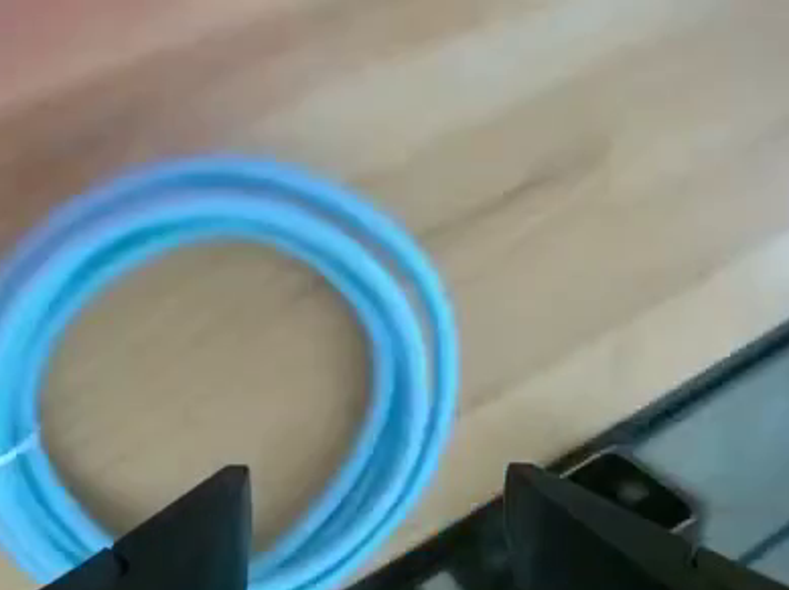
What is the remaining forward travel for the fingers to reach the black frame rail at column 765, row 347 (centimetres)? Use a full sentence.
The axial distance from the jaws to the black frame rail at column 765, row 347 is 17.2 cm.
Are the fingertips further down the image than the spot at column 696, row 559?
No.
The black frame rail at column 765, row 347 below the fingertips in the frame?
No.
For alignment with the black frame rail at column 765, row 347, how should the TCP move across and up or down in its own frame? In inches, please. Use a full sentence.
To center the black frame rail at column 765, row 347 on the tool axis, the gripper moves 7.3 in right and 1.2 in down.
